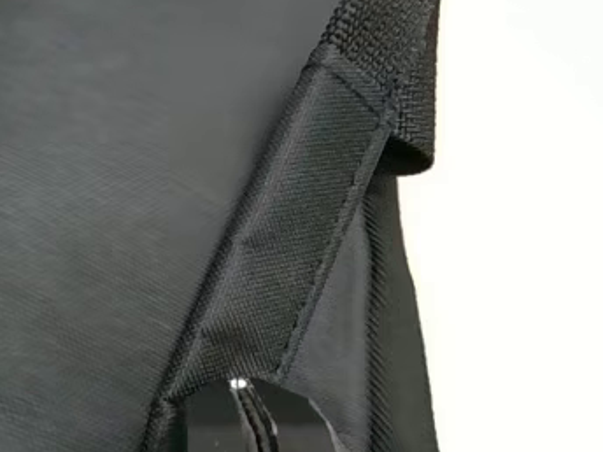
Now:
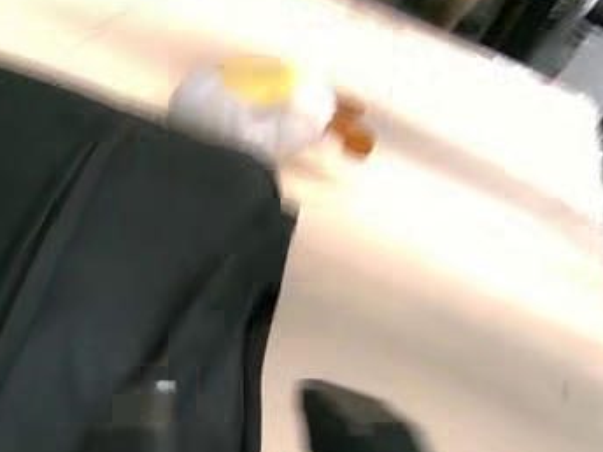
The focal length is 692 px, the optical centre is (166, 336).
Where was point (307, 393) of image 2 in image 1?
on the gripper
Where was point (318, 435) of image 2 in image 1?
on the gripper
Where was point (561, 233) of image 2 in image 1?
out of view
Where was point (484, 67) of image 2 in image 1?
out of view
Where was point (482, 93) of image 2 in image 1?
out of view
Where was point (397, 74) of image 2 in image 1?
out of view
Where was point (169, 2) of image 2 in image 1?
out of view
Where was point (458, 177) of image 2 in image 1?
out of view
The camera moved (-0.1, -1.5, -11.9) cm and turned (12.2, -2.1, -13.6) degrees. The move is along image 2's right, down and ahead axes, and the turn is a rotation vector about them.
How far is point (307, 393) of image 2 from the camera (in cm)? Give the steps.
Same point in image 1: it moves with the camera, so can't triangulate
Depth ~ 9.3 cm
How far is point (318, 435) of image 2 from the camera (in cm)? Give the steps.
Same point in image 1: it moves with the camera, so can't triangulate
Depth ~ 8.5 cm
